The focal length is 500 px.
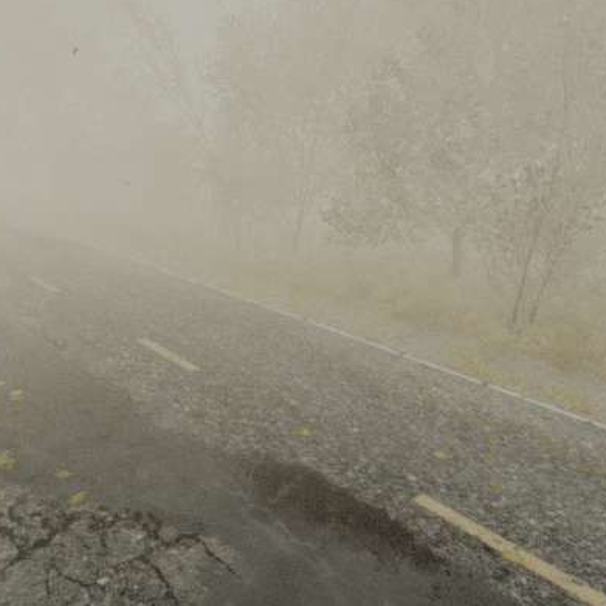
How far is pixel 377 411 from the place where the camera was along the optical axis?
6.14 metres

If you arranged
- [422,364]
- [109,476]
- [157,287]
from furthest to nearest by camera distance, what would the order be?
[157,287] → [422,364] → [109,476]

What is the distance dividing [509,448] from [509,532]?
1604 mm

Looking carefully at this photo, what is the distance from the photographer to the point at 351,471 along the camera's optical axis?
4753 millimetres

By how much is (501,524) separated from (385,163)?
11147mm

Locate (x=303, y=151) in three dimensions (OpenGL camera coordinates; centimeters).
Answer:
(-5, 575, -1899)

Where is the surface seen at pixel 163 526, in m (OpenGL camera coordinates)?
(-1.10, -1.75, -3.79)

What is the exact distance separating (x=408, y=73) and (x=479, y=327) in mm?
9135

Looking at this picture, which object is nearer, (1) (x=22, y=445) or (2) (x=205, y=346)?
(1) (x=22, y=445)

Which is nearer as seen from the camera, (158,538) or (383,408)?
(158,538)

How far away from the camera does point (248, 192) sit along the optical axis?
2048 cm

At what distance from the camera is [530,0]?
14868 mm

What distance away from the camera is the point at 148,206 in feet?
88.9

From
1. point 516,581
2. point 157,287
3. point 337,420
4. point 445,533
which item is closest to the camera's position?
point 516,581

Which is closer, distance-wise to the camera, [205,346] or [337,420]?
[337,420]

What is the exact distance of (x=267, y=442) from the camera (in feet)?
16.8

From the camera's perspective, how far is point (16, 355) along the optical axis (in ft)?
21.9

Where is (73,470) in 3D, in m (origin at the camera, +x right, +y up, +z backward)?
(-2.08, -1.52, -4.36)

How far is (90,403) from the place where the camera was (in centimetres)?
554

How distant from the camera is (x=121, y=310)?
913 centimetres

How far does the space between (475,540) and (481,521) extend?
0.28 m

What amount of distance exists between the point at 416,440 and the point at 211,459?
7.45ft

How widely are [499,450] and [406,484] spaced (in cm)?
149
